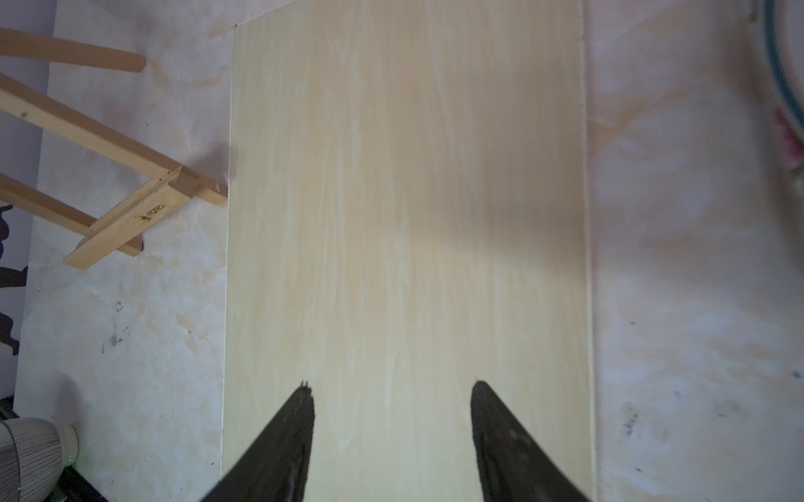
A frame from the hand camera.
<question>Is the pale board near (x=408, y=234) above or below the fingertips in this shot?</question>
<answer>above</answer>
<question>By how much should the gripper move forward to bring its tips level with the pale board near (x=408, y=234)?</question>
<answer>around 12.7 cm</answer>
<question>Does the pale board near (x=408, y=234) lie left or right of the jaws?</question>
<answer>right</answer>
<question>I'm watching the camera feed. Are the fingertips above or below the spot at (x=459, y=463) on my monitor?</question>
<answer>above</answer>
